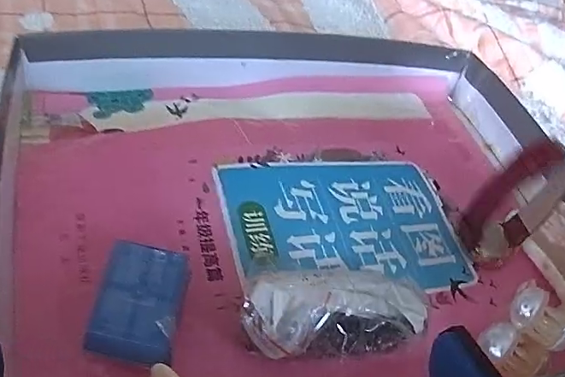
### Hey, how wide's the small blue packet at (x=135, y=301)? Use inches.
Around 1 in across.

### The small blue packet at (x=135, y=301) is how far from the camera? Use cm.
Looks like 18 cm.

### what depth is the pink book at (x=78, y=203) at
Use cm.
23 cm or so.

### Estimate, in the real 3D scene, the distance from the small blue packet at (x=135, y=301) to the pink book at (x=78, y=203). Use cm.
It comes to 7 cm.

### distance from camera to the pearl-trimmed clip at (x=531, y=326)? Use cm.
Maybe 18 cm.

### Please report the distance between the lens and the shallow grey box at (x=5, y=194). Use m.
0.21 m.

